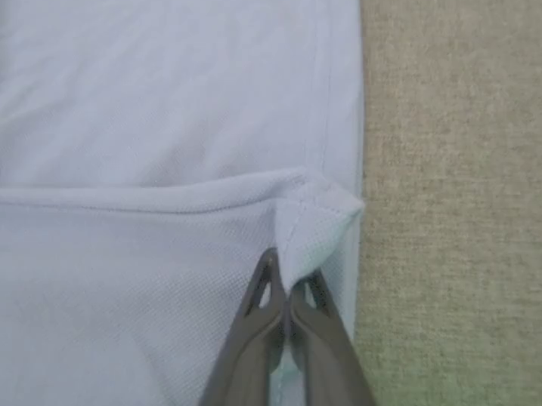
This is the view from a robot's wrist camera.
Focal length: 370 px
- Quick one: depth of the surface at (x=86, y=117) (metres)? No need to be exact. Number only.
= 0.15
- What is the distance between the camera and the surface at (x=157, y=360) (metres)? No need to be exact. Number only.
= 0.11
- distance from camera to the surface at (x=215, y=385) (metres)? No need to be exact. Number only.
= 0.06
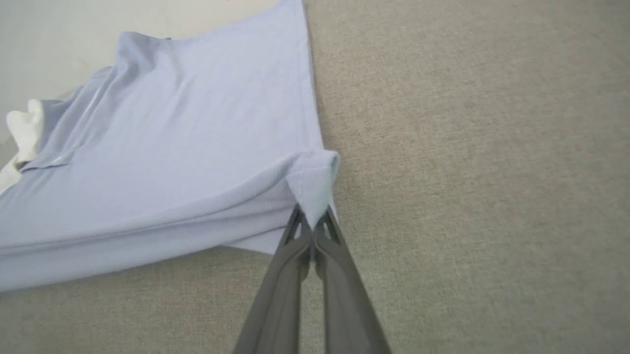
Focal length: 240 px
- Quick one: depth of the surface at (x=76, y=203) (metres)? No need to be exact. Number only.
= 0.22
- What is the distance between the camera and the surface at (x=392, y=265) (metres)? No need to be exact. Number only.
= 0.14
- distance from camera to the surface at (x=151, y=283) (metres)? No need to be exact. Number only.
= 0.17
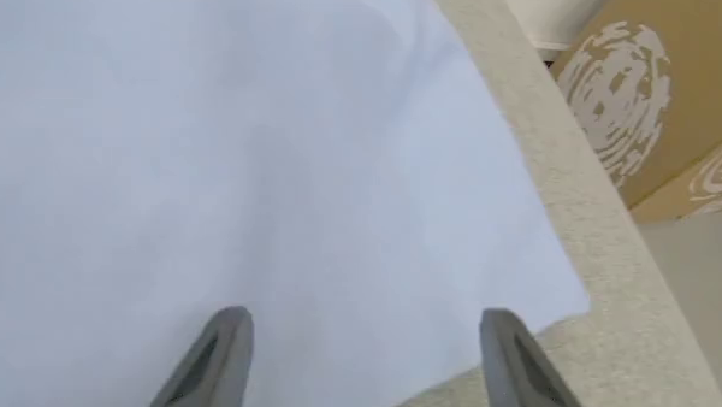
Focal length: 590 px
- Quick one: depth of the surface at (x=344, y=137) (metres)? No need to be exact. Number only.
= 0.20
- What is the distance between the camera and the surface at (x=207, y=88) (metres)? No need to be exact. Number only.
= 0.18
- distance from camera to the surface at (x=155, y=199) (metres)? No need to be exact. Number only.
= 0.16
